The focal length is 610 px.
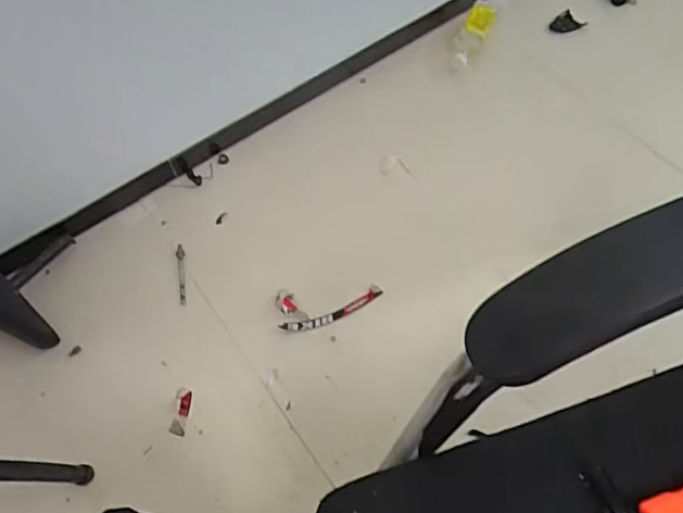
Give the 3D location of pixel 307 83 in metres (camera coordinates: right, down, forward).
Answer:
(-0.062, -0.317, 1.109)

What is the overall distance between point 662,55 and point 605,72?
0.388 ft

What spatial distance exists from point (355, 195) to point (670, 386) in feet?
2.590

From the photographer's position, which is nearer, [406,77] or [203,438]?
[203,438]

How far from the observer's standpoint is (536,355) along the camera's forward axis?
0.917 feet

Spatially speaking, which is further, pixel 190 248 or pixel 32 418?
pixel 190 248

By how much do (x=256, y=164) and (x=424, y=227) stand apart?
0.345 metres

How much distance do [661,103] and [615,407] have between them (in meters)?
1.165

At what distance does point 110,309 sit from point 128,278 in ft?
0.192

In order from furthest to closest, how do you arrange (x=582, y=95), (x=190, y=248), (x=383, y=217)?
(x=582, y=95) > (x=383, y=217) > (x=190, y=248)

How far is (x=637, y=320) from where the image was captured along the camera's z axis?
10.33 inches

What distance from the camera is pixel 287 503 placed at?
32.77 inches

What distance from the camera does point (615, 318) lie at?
261 mm

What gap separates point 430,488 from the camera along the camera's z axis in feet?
1.336

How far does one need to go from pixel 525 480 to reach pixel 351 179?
2.652ft

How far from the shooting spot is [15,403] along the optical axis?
3.037 feet

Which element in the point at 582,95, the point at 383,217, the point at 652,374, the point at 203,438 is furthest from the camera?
the point at 582,95

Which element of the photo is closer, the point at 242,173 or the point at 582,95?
the point at 242,173

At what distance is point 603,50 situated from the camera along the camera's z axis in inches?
50.81

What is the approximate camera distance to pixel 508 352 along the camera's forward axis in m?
0.288

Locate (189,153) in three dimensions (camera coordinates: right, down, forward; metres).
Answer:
(-0.276, -0.186, 1.095)

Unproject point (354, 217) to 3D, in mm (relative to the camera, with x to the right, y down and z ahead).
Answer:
(26, -78, 1225)

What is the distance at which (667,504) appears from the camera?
1.239 ft
